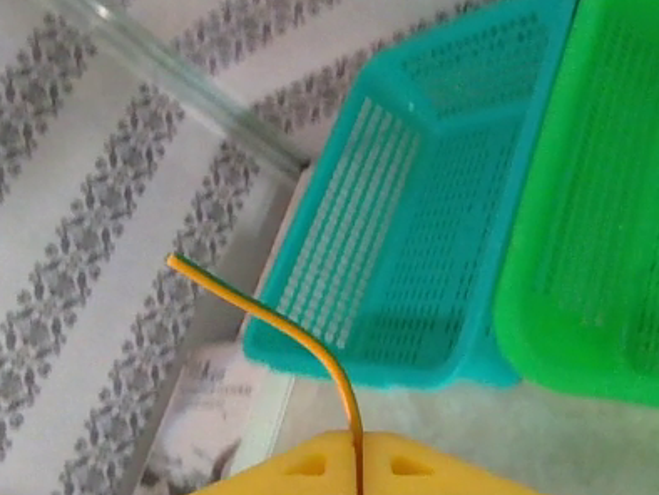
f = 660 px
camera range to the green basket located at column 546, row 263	42.5 cm
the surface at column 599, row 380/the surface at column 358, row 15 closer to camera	The surface at column 599, row 380
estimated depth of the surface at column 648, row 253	45.1 cm
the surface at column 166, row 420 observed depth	76.2 cm
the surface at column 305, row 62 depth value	77.6 cm
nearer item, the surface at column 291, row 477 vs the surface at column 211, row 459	The surface at column 291, row 477
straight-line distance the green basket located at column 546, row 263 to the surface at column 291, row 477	37.7 cm
